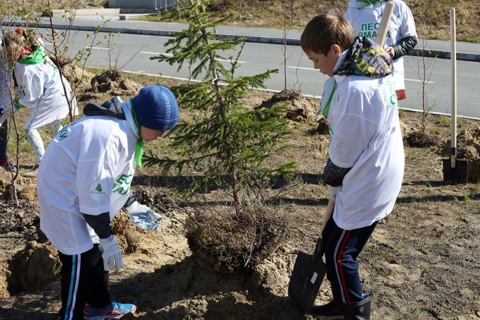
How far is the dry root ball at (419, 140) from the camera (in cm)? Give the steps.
Opposite edges: (405, 138), (437, 140)
Real size ≈ 39.8 cm
Apparent size = √((437 - 405)² + (140 - 138)²) = 32 px
Focal length ≈ 520 px
Depth = focal length × real size / apparent size = 520 × 39.8 / 32 = 646.8 cm
